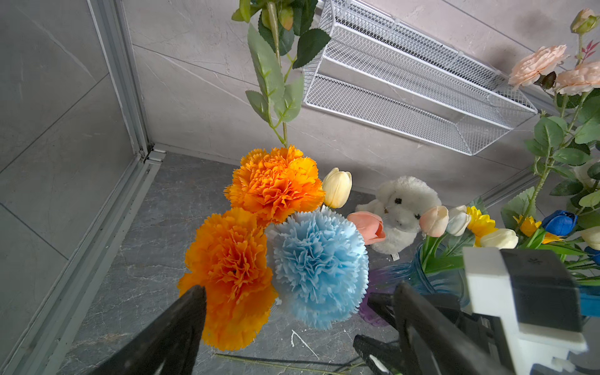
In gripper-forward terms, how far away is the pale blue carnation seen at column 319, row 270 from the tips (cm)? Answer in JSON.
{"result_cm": 3.0}

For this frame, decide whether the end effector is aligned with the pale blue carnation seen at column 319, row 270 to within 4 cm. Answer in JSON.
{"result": true}

